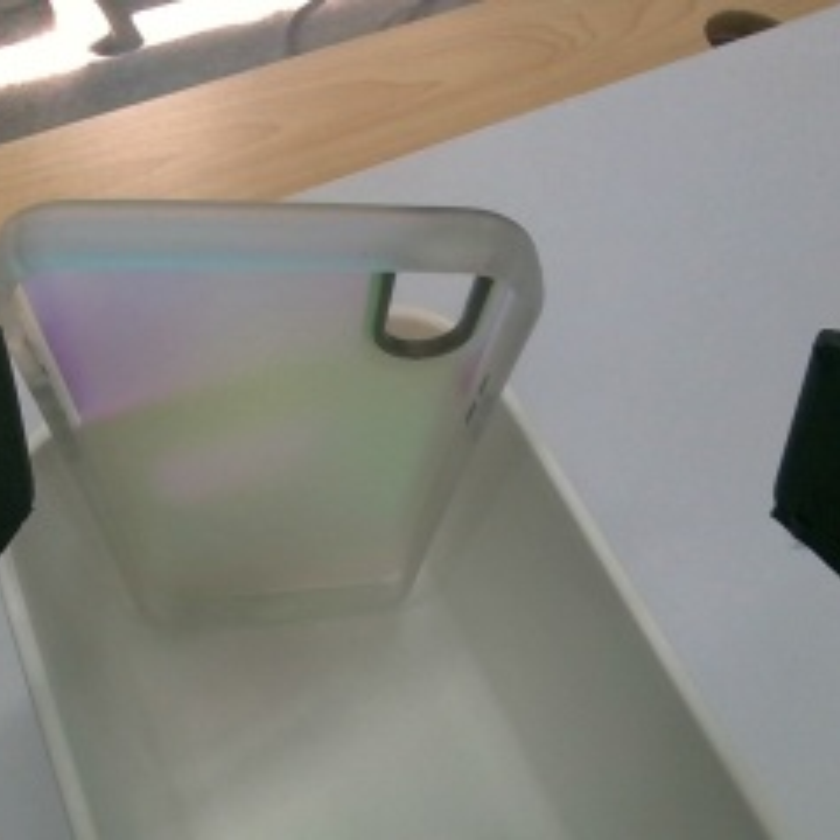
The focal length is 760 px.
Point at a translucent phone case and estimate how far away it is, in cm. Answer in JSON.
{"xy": [260, 435], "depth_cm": 14.2}
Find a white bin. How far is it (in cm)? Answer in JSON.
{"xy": [589, 579], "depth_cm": 14.0}
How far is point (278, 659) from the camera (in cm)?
20.9
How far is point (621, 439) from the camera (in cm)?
25.3
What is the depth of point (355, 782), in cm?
19.6
